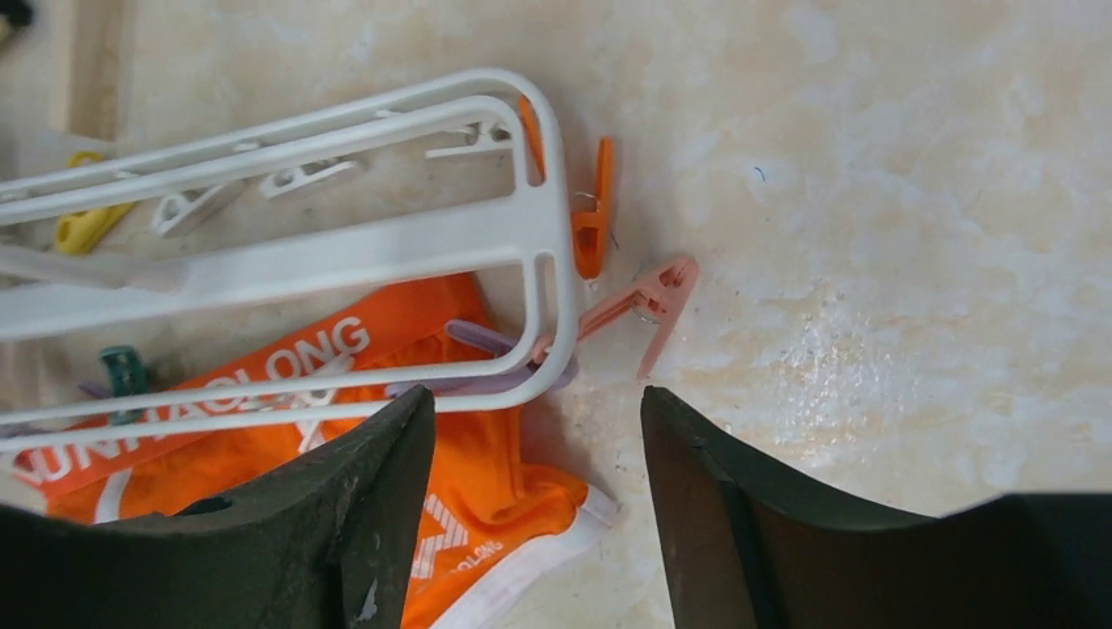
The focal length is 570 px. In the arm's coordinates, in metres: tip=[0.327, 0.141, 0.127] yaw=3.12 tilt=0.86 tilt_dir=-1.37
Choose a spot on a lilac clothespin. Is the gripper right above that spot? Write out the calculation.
Lilac clothespin: pixel (468, 333)
Where the gripper would land: (605, 356)
Gap right in the image ≈ -0.056 m
Gap up in the image ≈ 0.010 m
Image right, in the arm's axes = (cos(yaw), sin(yaw)) = (cos(3.12), sin(3.12)) = (-1.000, 0.022)
Image up, in the arm's axes = (-sin(yaw), cos(yaw)) = (-0.022, -1.000)
Move = gap right × image right + gap up × image up = -0.056 × (-1.000, 0.022) + 0.010 × (-0.022, -1.000) = (0.056, -0.011) m
Goal = tip + move = (0.327, 0.141) + (0.056, -0.011) = (0.383, 0.130) m
Distance to move = √(0.056² + (-0.011)²) = 0.057 m
Lined up (within 0.02 m)? 0.057 ≥ 0.02, so no
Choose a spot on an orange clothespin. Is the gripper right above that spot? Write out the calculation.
Orange clothespin: pixel (658, 294)
Where the gripper would land: (605, 356)
Gap right in the image ≈ 0.024 m
Gap up in the image ≈ 0.028 m
Image right, in the arm's axes = (cos(yaw), sin(yaw)) = (cos(3.12), sin(3.12)) = (-1.000, 0.022)
Image up, in the arm's axes = (-sin(yaw), cos(yaw)) = (-0.022, -1.000)
Move = gap right × image right + gap up × image up = 0.024 × (-1.000, 0.022) + 0.028 × (-0.022, -1.000) = (-0.025, -0.027) m
Goal = tip + move = (0.327, 0.141) + (-0.025, -0.027) = (0.302, 0.114) m
Distance to move = √((-0.025)² + (-0.027)²) = 0.037 m
Lined up (within 0.02 m)? 0.037 ≥ 0.02, so no
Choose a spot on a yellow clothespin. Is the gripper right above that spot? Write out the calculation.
Yellow clothespin: pixel (83, 228)
Where the gripper would land: (605, 356)
Gap right in the image ≈ -0.277 m
Gap up in the image ≈ 0.061 m
Image right, in the arm's axes = (cos(yaw), sin(yaw)) = (cos(3.12), sin(3.12)) = (-1.000, 0.022)
Image up, in the arm's axes = (-sin(yaw), cos(yaw)) = (-0.022, -1.000)
Move = gap right × image right + gap up × image up = -0.277 × (-1.000, 0.022) + 0.061 × (-0.022, -1.000) = (0.276, -0.067) m
Goal = tip + move = (0.327, 0.141) + (0.276, -0.067) = (0.603, 0.074) m
Distance to move = √(0.276² + (-0.067)²) = 0.284 m
Lined up (within 0.02 m)? 0.284 ≥ 0.02, so no
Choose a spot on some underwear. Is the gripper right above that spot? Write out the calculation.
Underwear: pixel (516, 516)
Where the gripper would land: (605, 356)
Gap right in the image ≈ -0.034 m
Gap up in the image ≈ -0.067 m
Image right, in the arm's axes = (cos(yaw), sin(yaw)) = (cos(3.12), sin(3.12)) = (-1.000, 0.022)
Image up, in the arm's axes = (-sin(yaw), cos(yaw)) = (-0.022, -1.000)
Move = gap right × image right + gap up × image up = -0.034 × (-1.000, 0.022) + (-0.067) × (-0.022, -1.000) = (0.035, 0.066) m
Goal = tip + move = (0.327, 0.141) + (0.035, 0.066) = (0.362, 0.207) m
Distance to move = √(0.035² + 0.066²) = 0.075 m
Lined up (within 0.02 m)? 0.075 ≥ 0.02, so no
